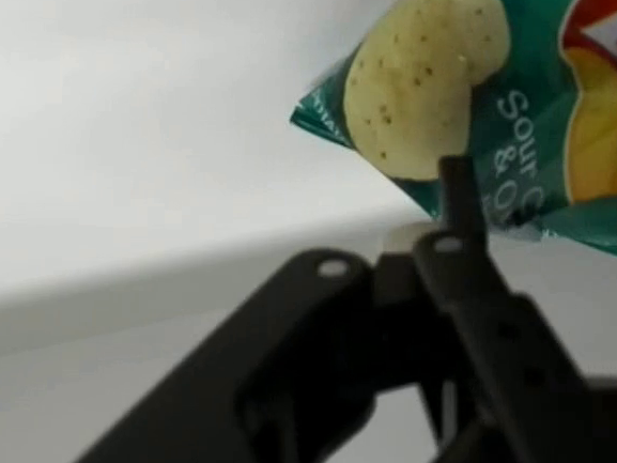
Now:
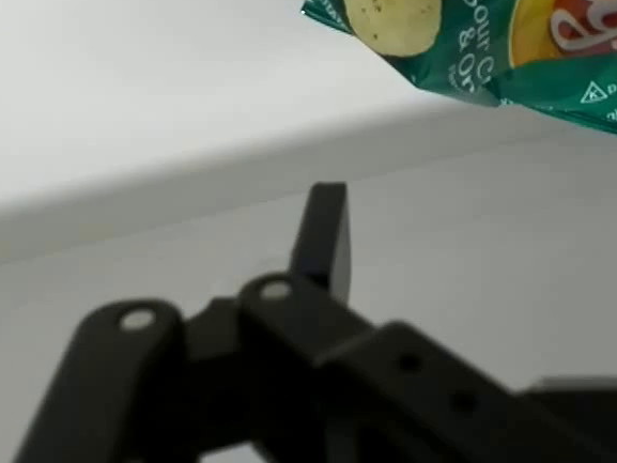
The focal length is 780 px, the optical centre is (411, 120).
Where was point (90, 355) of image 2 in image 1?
on the gripper
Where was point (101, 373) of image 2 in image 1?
on the gripper
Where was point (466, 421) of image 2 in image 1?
on the gripper
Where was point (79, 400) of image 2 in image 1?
on the gripper
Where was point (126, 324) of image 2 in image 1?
on the gripper
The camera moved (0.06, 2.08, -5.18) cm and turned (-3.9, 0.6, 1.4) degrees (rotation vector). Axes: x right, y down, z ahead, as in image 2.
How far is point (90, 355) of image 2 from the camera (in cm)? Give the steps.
Same point in image 1: it moves with the camera, so can't triangulate
Depth by eye ≈ 10.0 cm
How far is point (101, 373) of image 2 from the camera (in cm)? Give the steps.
Same point in image 1: it moves with the camera, so can't triangulate
Depth by eye ≈ 9.6 cm
